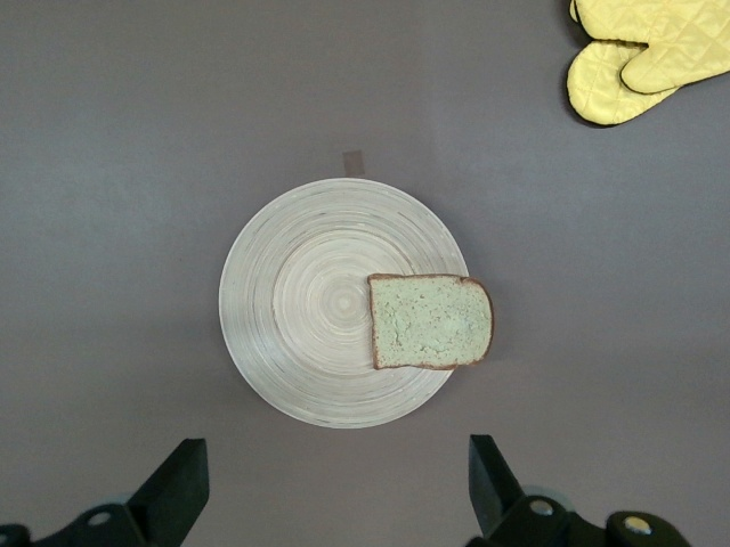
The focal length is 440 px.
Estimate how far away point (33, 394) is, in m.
0.578
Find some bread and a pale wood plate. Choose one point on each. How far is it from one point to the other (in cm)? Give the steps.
Bread: pixel (431, 323), depth ≈ 50.7 cm
Pale wood plate: pixel (298, 309), depth ≈ 55.3 cm
Gap across the image ≈ 16.1 cm
Depth gap = 55.3 - 50.7 = 4.6 cm
Total distance = √(gap across the image² + depth gap²) = √(16.1² + 4.6²) = 16.7 cm
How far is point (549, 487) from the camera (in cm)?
56.9
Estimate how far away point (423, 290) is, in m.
0.508
